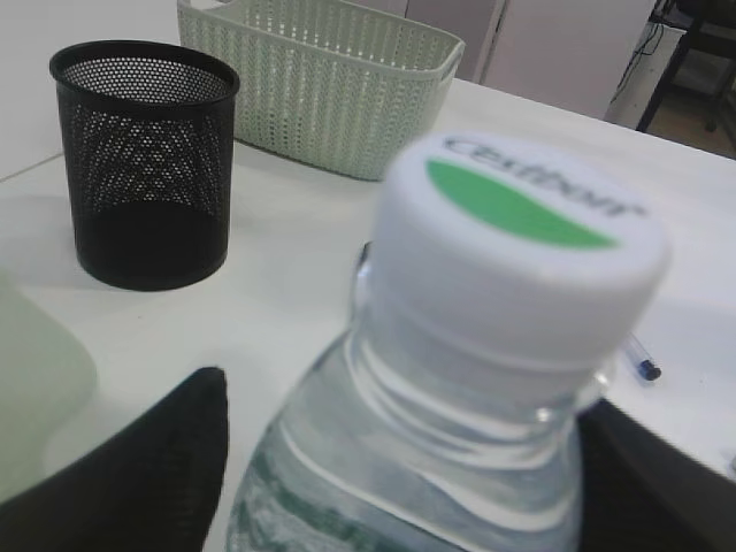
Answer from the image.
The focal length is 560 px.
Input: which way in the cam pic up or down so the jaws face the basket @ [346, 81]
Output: up
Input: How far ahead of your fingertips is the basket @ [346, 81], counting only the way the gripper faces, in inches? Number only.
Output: 11.7
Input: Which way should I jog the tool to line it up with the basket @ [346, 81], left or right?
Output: left
